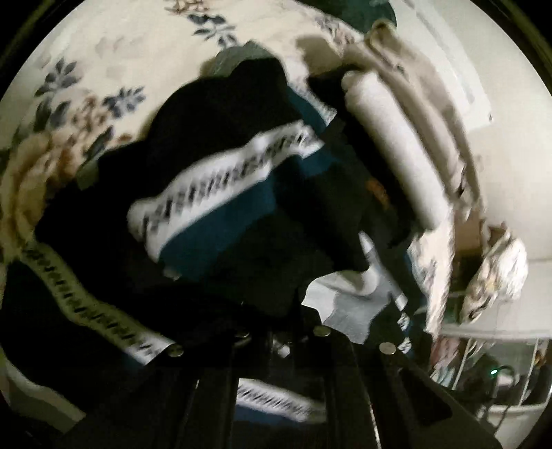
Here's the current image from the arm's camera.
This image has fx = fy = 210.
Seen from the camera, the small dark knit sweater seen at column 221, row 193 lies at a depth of 0.108 m.
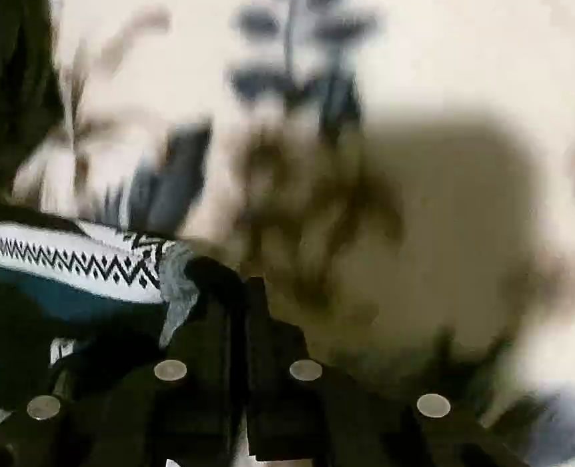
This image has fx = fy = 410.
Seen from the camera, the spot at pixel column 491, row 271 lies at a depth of 0.119 m.
